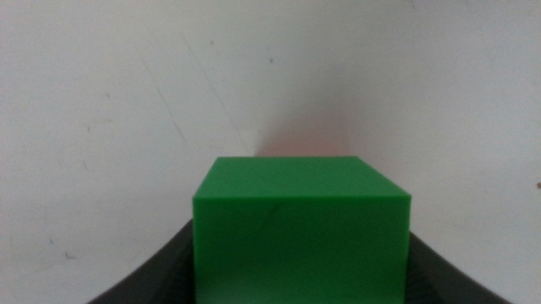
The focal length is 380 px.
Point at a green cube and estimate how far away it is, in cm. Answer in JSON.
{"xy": [301, 228], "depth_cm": 9.8}
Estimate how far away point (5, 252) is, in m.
0.201
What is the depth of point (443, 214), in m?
0.200
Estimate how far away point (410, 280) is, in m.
0.095
